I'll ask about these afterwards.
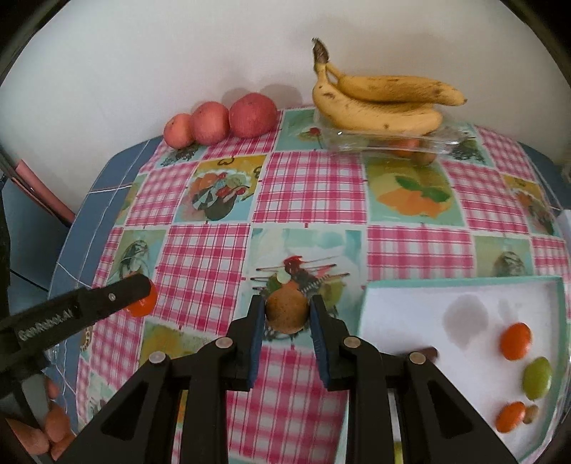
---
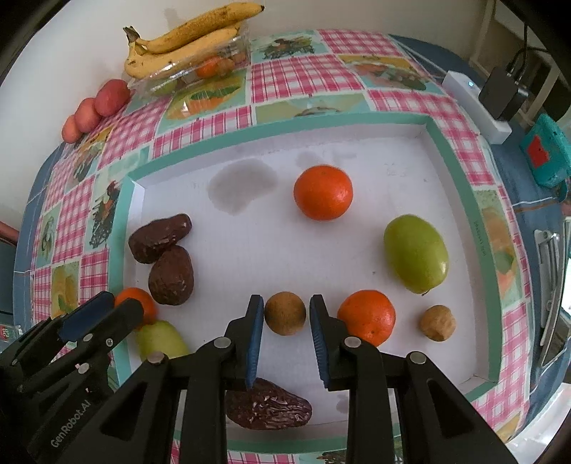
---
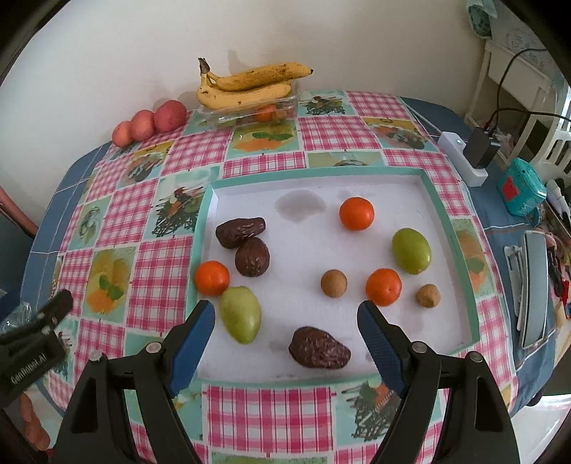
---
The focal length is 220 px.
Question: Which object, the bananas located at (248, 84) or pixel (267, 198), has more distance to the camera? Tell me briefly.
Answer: That would be the bananas located at (248, 84).

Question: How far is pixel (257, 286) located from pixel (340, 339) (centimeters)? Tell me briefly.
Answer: roughly 9.8 cm

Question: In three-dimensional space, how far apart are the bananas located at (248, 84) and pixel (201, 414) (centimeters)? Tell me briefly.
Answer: Close to 48.6 cm.

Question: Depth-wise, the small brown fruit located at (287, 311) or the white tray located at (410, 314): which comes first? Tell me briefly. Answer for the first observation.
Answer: That's the small brown fruit.

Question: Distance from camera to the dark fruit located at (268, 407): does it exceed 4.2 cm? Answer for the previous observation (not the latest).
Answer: Yep

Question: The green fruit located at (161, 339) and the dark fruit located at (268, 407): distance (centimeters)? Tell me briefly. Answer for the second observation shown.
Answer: About 7.8 cm, straight-line.

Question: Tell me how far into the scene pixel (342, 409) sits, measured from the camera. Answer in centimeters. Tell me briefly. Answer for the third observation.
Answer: Looks like 15.7 cm.

